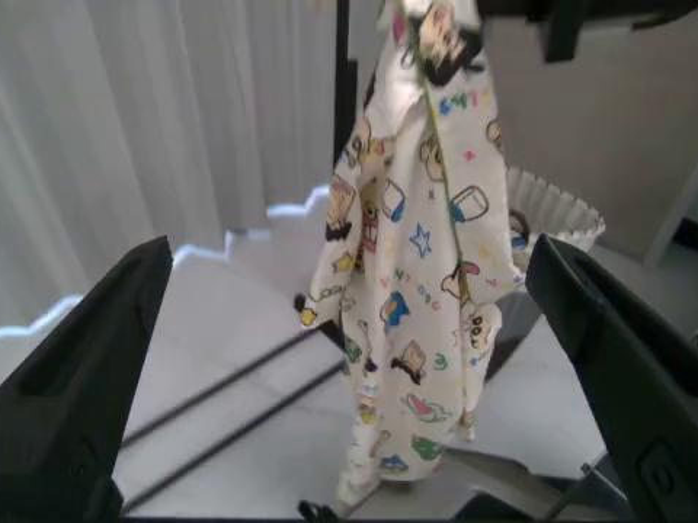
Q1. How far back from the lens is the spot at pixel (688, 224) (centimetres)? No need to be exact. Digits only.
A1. 170

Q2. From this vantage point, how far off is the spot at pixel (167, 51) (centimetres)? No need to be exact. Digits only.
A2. 116

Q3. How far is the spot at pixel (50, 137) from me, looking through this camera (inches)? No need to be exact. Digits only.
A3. 43

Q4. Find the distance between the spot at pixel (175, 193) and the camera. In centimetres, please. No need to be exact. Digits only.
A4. 140

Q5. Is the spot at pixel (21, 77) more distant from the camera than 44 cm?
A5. yes

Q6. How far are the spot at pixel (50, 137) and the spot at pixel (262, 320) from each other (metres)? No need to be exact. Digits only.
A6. 0.72

